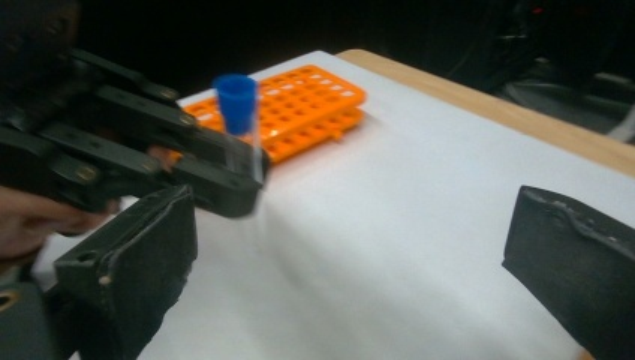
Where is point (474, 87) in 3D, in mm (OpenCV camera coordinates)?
(753, -439, 1553)

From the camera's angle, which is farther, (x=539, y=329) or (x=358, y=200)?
(x=358, y=200)

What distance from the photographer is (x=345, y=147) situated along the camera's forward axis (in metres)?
0.391

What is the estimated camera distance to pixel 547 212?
0.245ft

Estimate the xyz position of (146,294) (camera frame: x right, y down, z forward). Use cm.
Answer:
(-3.5, 2.3, 6.6)

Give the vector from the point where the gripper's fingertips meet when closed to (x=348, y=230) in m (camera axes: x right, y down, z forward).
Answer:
(0.020, 0.040, 0.185)

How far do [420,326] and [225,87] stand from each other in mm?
203

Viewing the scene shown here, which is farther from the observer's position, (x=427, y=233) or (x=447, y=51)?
(x=447, y=51)

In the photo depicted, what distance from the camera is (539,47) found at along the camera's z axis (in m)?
1.765

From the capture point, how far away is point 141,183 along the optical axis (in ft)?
0.440

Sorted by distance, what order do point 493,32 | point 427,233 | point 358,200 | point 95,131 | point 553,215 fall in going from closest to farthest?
1. point 553,215
2. point 95,131
3. point 427,233
4. point 358,200
5. point 493,32

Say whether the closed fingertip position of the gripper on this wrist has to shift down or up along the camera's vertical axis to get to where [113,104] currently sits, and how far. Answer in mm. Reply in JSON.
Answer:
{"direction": "up", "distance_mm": 43}

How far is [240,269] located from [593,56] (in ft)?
5.621

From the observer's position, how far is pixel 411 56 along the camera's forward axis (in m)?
1.568

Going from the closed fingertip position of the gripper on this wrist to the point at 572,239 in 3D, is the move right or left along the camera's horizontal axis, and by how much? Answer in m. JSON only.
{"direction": "right", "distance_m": 0.046}

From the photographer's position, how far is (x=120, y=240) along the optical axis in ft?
0.199

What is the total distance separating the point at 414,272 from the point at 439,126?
0.221 m

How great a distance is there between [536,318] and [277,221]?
21.7 cm

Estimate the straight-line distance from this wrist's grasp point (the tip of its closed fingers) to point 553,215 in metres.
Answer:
0.059

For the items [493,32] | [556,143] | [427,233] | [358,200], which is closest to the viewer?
[427,233]

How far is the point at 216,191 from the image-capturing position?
0.140 meters

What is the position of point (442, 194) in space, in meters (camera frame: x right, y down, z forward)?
(0.125, 0.015, 0.322)

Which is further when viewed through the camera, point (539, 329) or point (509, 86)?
point (509, 86)

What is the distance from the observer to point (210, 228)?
0.309 meters

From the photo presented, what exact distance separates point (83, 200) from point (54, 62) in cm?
7.5

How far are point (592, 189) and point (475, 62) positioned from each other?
135.0 centimetres

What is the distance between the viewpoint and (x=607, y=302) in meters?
0.063
